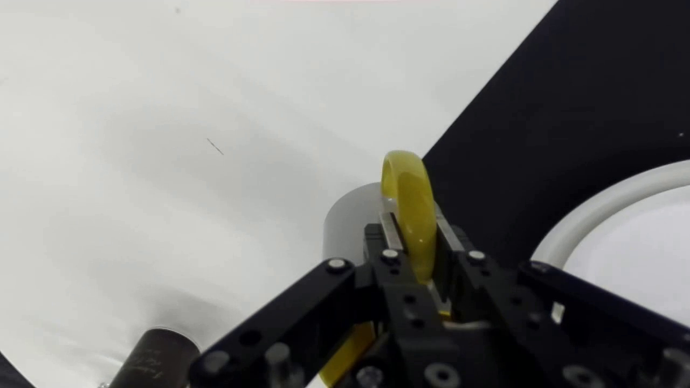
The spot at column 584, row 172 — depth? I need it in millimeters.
313
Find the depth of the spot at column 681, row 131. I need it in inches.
11.3
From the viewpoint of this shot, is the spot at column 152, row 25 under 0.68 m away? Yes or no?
yes
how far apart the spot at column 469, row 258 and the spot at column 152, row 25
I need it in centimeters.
29.9
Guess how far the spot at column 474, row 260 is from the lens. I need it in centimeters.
12.1
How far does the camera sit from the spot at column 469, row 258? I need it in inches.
4.8
